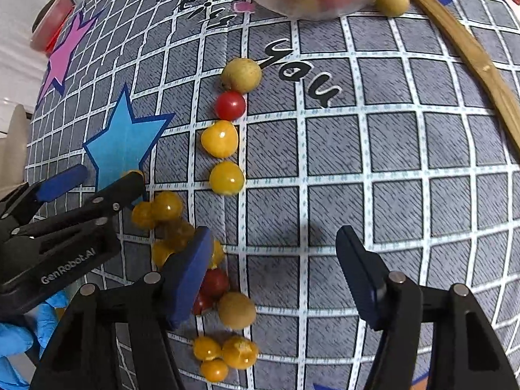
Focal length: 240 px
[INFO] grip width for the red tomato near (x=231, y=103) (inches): 0.8
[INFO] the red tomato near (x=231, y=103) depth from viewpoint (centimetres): 14.4
